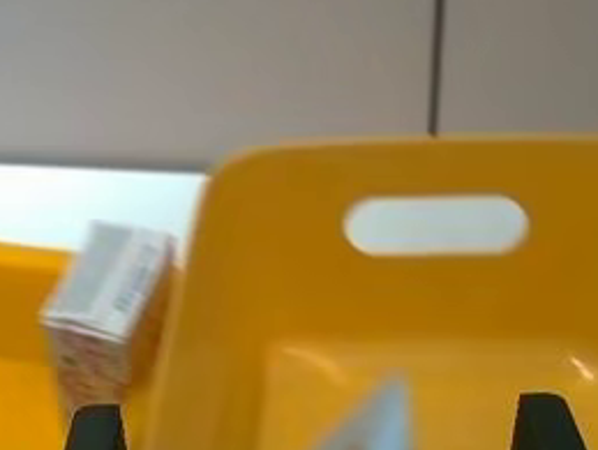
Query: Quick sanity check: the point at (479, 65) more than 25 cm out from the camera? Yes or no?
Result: yes
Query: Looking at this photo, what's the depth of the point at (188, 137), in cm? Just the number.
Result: 59.7
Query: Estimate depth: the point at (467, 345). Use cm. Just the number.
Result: 45.2
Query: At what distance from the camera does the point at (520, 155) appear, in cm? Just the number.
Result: 39.7
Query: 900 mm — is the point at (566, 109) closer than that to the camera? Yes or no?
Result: yes
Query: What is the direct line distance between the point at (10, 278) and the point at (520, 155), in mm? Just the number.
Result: 237
